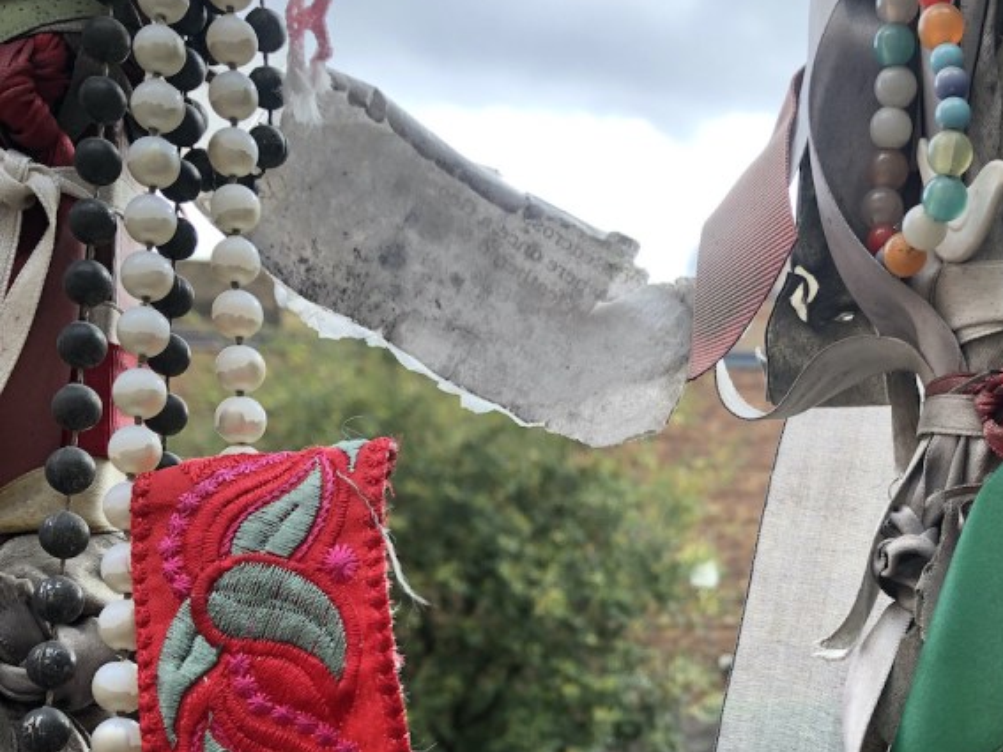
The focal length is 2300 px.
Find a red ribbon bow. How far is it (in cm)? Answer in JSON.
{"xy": [996, 402], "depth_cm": 66.3}
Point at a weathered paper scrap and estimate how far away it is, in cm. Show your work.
Pixel: (471, 273)
Edges: (287, 163), (676, 397)
Span in pixels = √((676 - 287)² + (397 - 163)²) = 454 px
True span ≈ 14.8 cm
Distance from the camera = focal length × true span / span in pixels = 2300 × 14.8 / 454 = 75.0 cm
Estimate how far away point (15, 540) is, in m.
0.705
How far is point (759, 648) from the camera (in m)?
0.775
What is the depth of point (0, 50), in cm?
69.7
